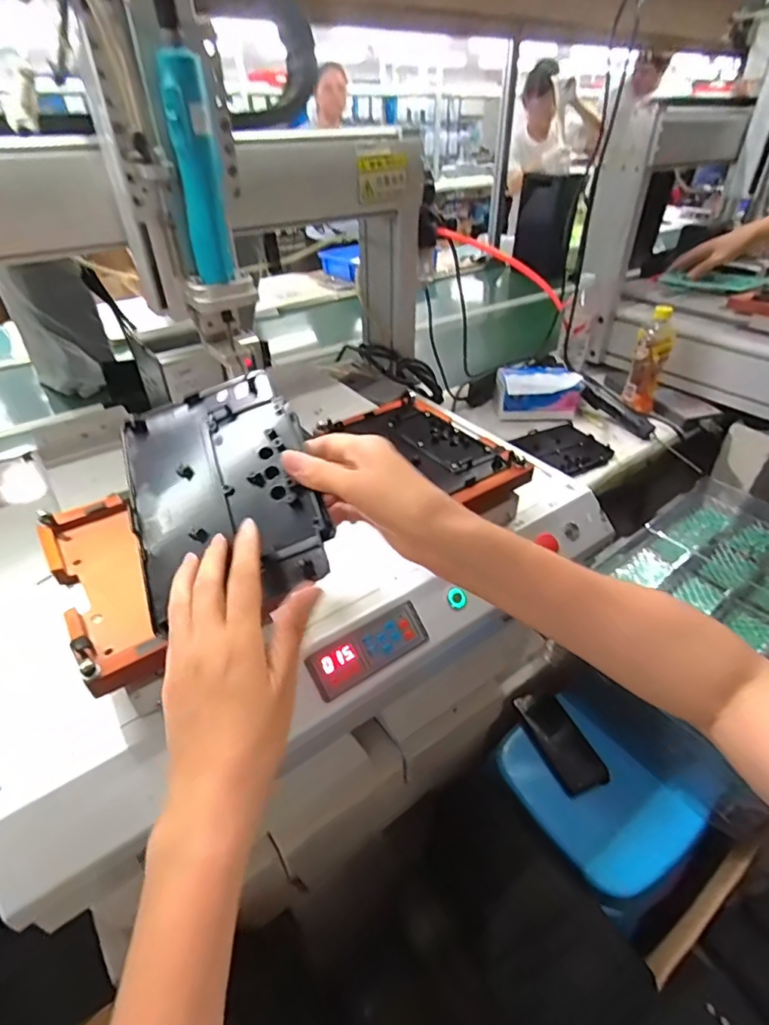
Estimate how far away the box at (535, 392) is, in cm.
106.6
